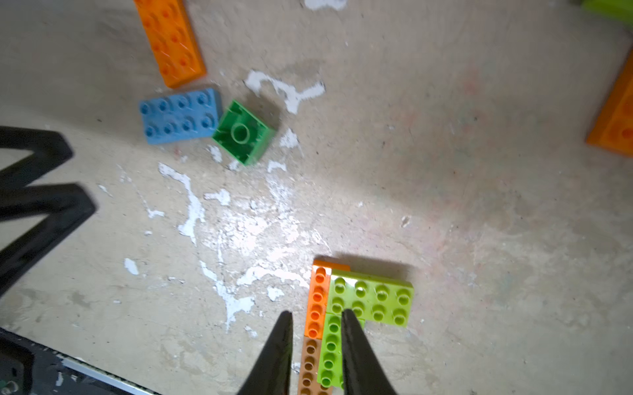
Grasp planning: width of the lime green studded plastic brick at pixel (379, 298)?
The lime green studded plastic brick at pixel (379, 298): about 3.4 cm.

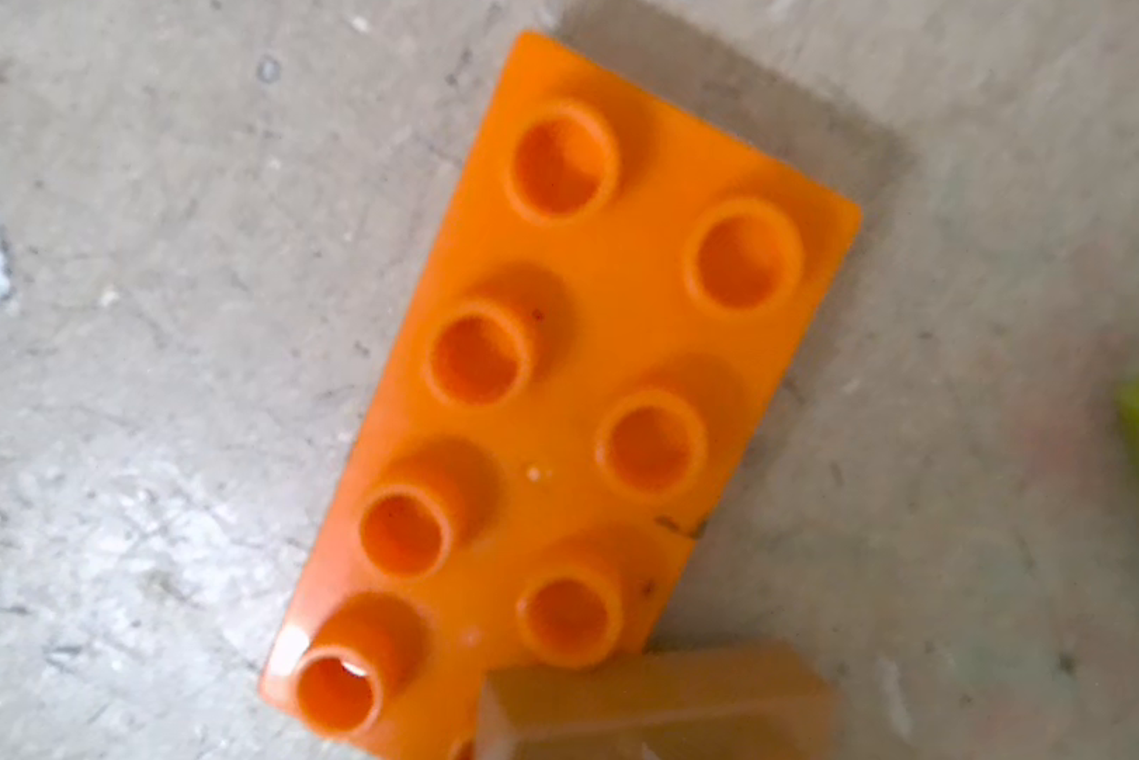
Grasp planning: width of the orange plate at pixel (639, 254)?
The orange plate at pixel (639, 254): about 3.0 cm.

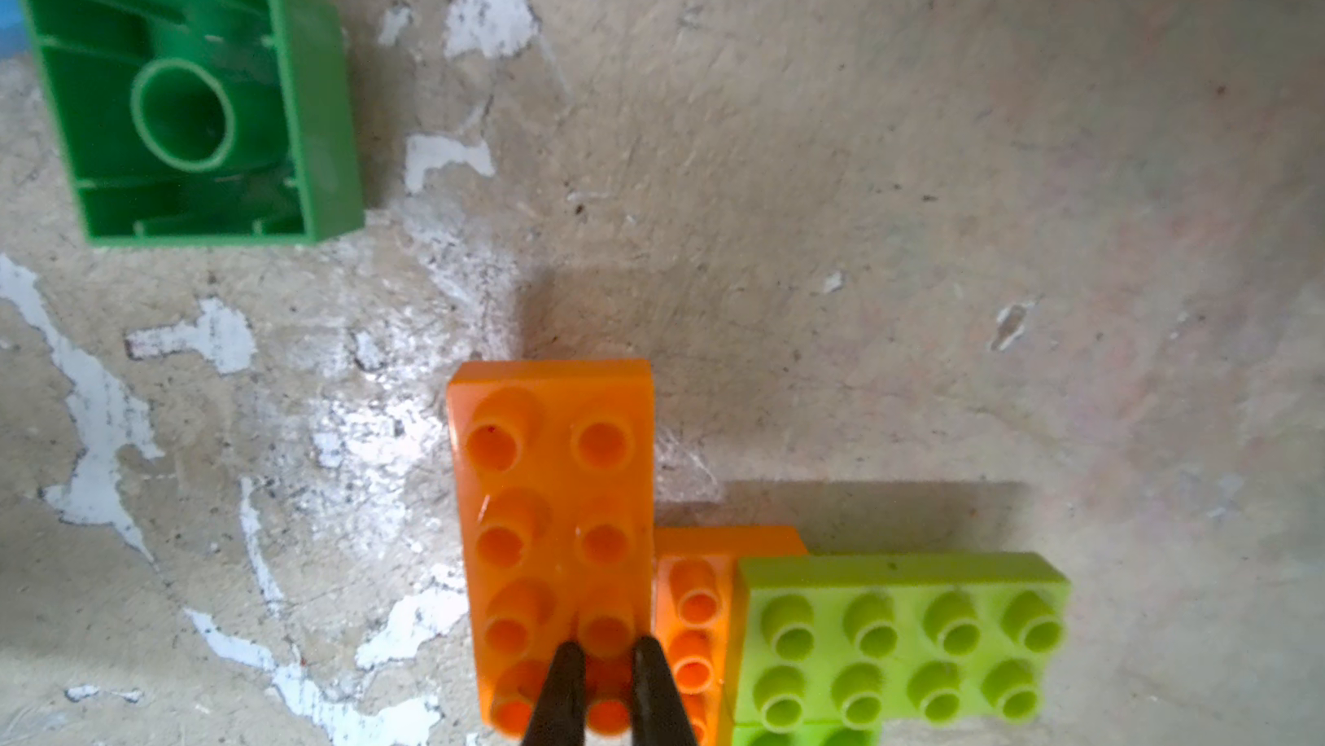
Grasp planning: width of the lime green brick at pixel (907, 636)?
The lime green brick at pixel (907, 636): about 3.2 cm.

